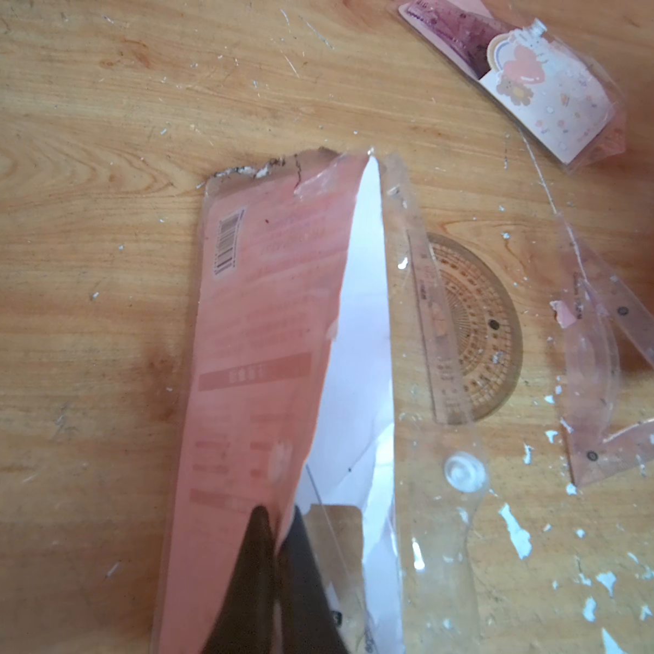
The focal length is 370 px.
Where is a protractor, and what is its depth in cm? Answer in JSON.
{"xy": [480, 301], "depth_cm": 19.8}
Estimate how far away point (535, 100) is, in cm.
25.5
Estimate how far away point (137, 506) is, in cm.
13.7
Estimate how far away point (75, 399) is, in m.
0.145
